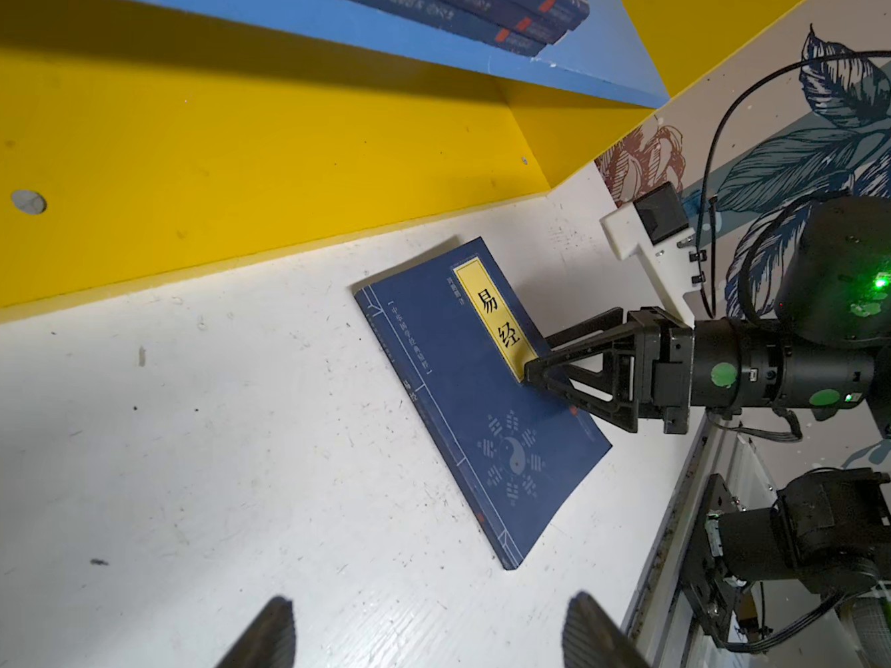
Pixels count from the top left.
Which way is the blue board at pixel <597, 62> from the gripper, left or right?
Right, I think.

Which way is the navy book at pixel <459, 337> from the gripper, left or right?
Right, I think.

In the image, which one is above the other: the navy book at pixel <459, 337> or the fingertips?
In the image, the navy book at pixel <459, 337> is above the fingertips.

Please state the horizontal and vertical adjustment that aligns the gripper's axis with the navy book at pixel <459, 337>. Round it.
It's 2 centimeters to the right and 4 centimeters down in the gripper's frame.

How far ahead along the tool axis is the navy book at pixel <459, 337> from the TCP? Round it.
I'd say 22 centimeters.

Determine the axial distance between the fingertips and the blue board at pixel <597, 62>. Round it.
25 centimeters from the fingertips.

